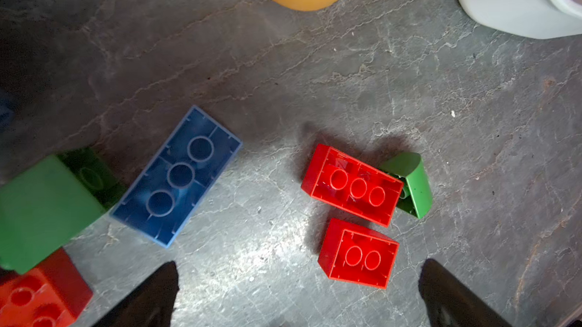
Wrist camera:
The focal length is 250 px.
### From the camera's view, to sweep the blue brick at <156, 206> away from the gripper, do you sweep to the right?
a) yes b) no
b) no

### Swiping the green lego at <405, 165> toward the gripper: right or left, from the camera's view?
a) left b) right
a) left

### Pushing the green lego at <405, 165> leftward: does that bring it nearer the image centre?
a) no b) yes
b) yes

